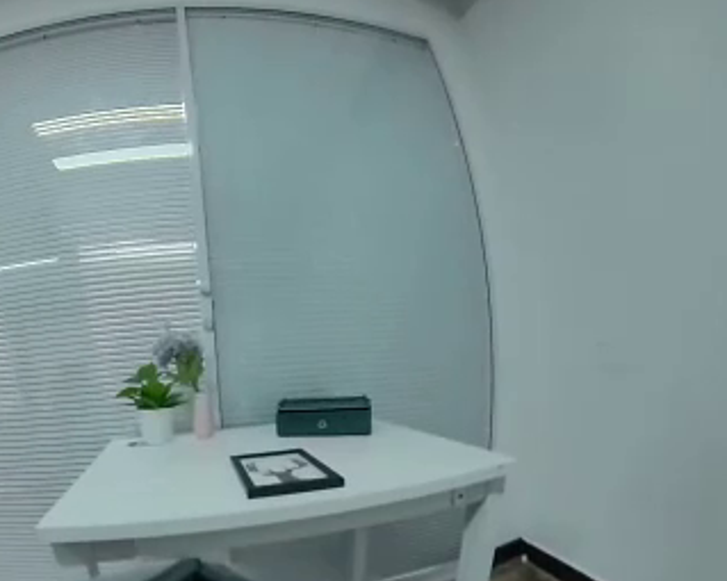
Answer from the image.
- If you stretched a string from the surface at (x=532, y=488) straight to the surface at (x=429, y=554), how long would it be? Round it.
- about 0.5 m
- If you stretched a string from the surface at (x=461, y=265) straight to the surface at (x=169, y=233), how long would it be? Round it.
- about 1.1 m
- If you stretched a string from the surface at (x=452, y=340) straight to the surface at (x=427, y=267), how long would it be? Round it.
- about 0.3 m
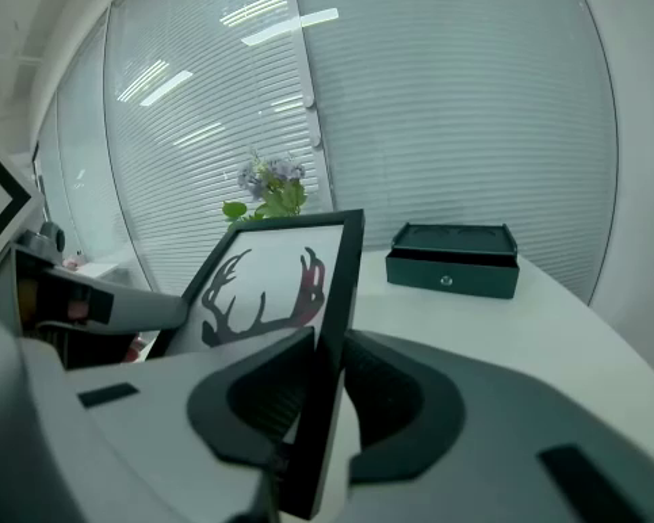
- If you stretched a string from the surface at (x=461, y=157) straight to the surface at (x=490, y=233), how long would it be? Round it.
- about 0.2 m
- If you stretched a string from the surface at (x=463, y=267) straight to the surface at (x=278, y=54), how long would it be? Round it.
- about 0.7 m
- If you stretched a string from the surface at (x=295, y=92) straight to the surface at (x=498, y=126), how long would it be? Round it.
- about 0.6 m
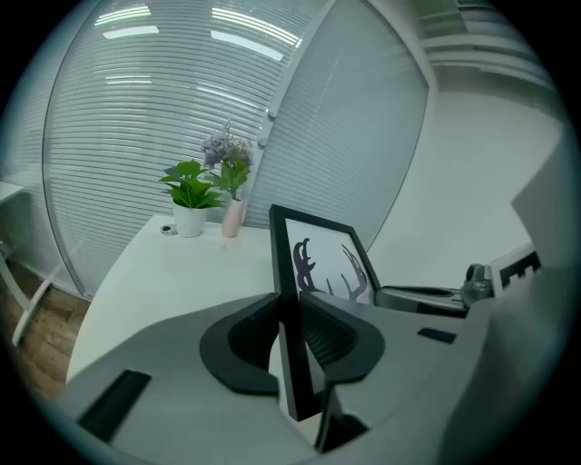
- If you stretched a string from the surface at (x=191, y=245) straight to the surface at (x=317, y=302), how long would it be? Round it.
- about 0.4 m
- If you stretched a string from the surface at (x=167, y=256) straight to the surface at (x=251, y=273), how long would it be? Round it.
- about 0.2 m
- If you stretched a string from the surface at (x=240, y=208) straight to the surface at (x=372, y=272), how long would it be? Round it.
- about 0.4 m
